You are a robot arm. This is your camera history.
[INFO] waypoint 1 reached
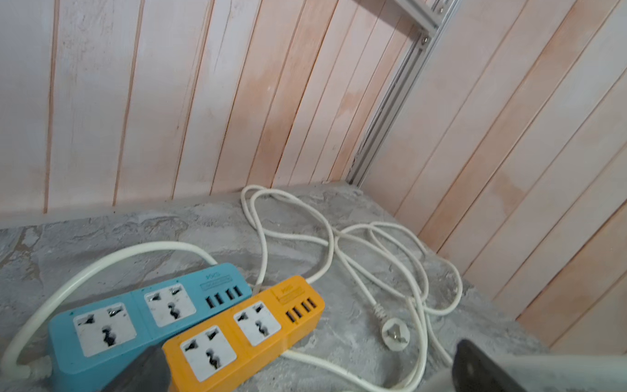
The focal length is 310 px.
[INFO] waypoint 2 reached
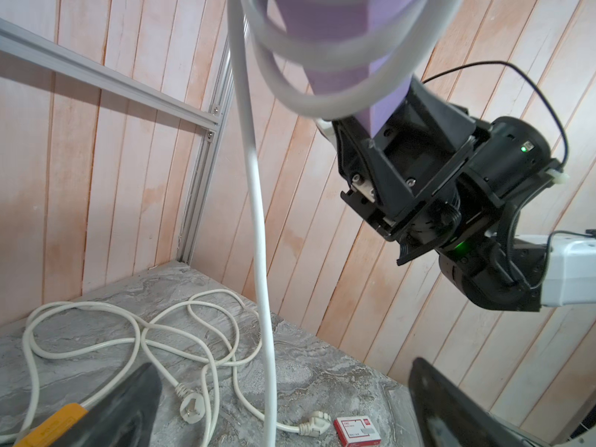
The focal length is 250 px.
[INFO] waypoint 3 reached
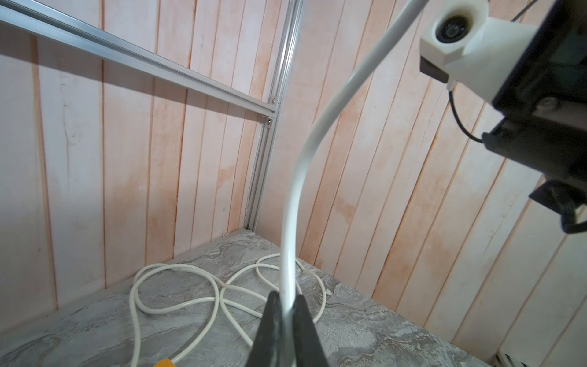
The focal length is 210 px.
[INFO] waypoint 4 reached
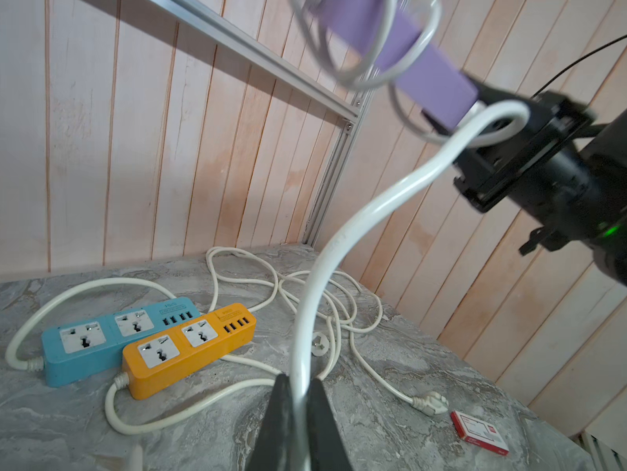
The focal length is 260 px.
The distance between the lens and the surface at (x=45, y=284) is 13.2 inches.
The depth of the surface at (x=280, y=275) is 21.5 inches.
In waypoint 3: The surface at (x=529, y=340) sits 18.0 inches from the camera.
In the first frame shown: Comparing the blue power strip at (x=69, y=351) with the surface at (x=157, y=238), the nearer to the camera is the blue power strip at (x=69, y=351).
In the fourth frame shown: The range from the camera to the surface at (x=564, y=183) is 8.8 inches.
